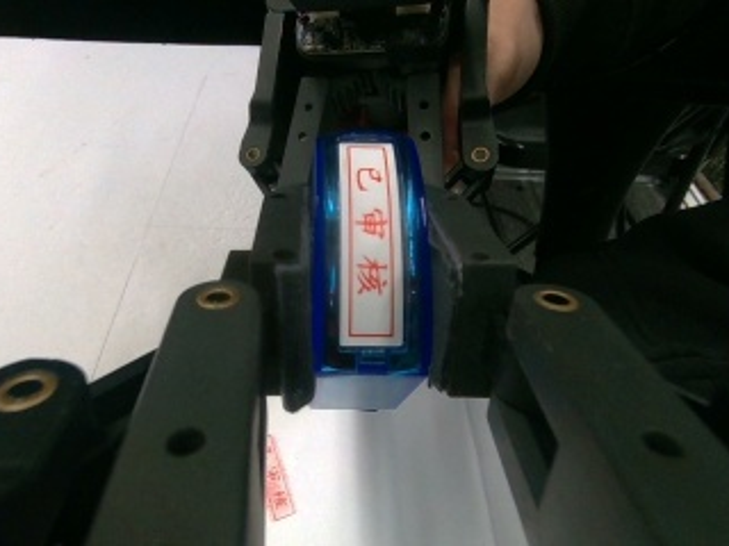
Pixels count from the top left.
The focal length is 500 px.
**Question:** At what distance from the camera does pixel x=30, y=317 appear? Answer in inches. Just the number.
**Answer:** 10

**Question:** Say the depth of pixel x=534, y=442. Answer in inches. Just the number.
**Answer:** 3

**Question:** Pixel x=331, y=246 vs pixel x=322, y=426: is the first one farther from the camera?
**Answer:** No.

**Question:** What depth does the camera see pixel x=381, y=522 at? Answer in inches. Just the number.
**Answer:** 8

